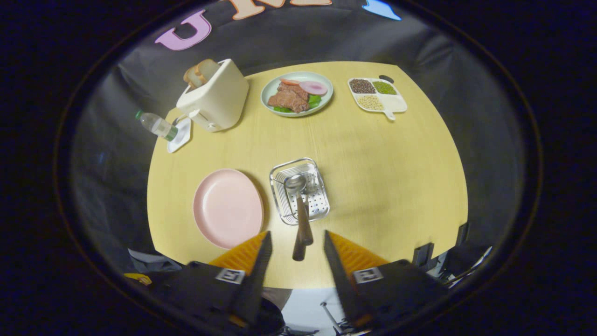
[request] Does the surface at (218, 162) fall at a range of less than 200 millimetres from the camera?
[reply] No.
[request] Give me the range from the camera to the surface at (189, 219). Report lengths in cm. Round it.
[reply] 36 centimetres.
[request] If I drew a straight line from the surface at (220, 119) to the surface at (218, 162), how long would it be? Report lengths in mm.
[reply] 136 millimetres.
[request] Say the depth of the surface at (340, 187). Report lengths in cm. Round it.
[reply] 32 centimetres.
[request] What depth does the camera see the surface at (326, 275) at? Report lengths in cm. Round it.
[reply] 28 centimetres.
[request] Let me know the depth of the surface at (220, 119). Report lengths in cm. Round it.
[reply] 34 centimetres.
